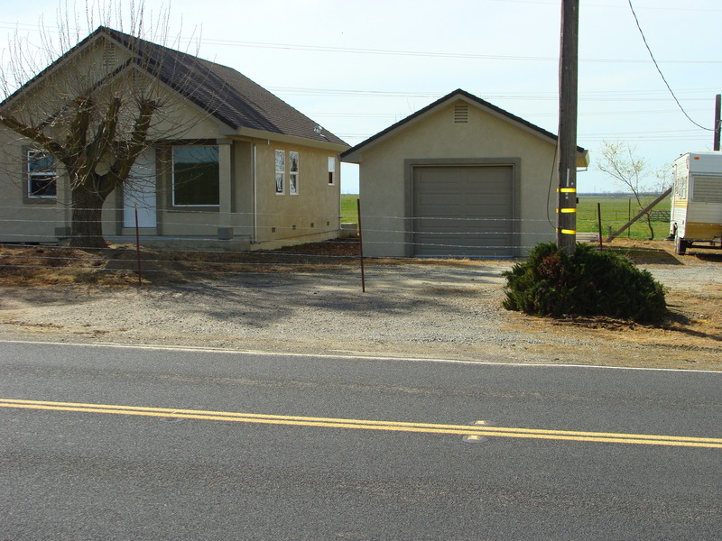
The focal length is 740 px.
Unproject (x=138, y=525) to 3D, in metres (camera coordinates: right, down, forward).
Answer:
(-1.29, 1.48, 4.29)

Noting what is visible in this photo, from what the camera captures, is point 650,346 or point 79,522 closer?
point 79,522

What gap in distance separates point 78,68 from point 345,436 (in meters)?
15.1

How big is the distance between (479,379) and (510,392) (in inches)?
24.6

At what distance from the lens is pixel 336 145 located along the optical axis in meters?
27.0

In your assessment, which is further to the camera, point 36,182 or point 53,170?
point 36,182

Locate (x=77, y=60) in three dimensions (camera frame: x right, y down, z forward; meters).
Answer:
(-6.84, -5.06, 17.80)

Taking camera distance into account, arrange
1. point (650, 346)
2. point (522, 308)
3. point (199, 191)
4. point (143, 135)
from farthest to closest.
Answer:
point (199, 191), point (143, 135), point (522, 308), point (650, 346)

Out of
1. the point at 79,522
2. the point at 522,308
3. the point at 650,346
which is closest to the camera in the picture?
the point at 79,522

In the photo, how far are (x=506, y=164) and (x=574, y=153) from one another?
8.05 m

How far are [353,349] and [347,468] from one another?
446 cm

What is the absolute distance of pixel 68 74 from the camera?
17094 millimetres

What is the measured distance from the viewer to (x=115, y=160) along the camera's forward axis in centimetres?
1697

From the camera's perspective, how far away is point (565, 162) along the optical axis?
38.2ft

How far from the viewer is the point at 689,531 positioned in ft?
14.0

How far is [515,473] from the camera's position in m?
5.11

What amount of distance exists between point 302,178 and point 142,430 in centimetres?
1989

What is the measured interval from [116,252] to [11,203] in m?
8.39

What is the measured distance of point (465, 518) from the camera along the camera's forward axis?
4395mm

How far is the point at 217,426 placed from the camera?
611 cm

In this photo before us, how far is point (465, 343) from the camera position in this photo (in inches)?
393

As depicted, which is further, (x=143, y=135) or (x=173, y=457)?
(x=143, y=135)

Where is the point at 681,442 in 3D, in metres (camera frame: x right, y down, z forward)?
(2.51, 1.35, 5.78)
